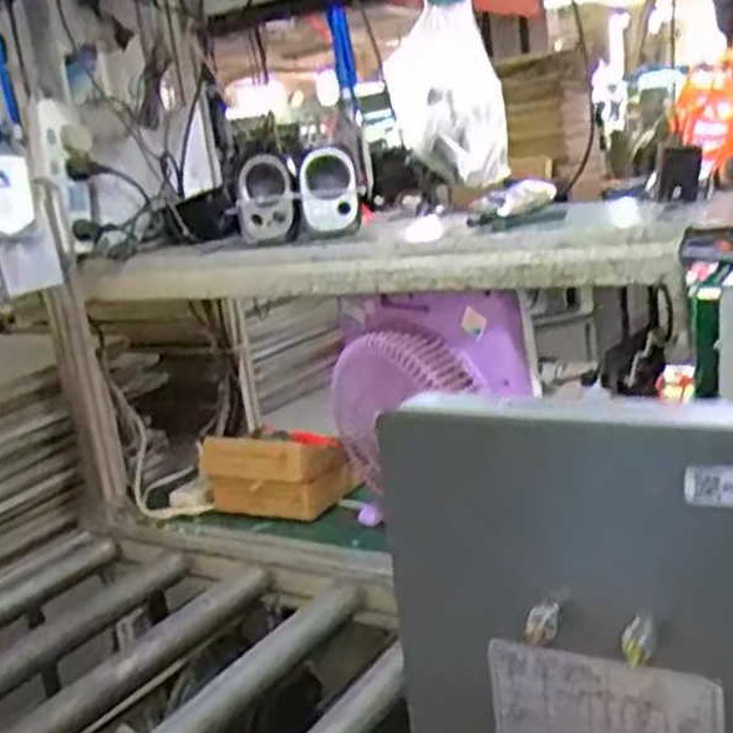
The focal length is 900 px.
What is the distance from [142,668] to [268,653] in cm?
15.3

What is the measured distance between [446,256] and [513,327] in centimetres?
11.1

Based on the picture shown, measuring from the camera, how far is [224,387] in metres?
1.578

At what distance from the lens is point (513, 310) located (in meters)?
0.990

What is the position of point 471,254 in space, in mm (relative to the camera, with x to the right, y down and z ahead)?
(112, -120, 961)

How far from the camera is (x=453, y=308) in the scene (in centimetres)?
100.6

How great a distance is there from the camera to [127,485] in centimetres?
141.7

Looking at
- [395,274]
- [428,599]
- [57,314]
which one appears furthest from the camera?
[57,314]

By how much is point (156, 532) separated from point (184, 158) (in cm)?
57.5

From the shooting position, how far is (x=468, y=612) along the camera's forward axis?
32.9 cm

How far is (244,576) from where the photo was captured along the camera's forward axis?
45.72 inches

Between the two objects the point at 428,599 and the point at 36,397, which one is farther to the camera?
the point at 36,397

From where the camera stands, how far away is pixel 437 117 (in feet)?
4.134

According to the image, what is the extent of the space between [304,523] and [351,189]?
506 millimetres

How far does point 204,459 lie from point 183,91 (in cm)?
55.8

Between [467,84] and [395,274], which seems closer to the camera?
[395,274]

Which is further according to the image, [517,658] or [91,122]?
[91,122]

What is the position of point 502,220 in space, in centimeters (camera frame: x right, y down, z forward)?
(14.6, -15.7, 96.9)

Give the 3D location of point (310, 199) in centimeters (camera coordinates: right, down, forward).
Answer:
(-7.1, -21.2, 114.8)

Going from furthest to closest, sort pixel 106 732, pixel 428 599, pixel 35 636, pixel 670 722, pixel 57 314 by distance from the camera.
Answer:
pixel 106 732 → pixel 57 314 → pixel 35 636 → pixel 428 599 → pixel 670 722

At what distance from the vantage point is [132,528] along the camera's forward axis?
1.375 meters

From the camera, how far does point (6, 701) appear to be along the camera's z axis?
3.637ft

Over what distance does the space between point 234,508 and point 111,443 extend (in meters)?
0.212
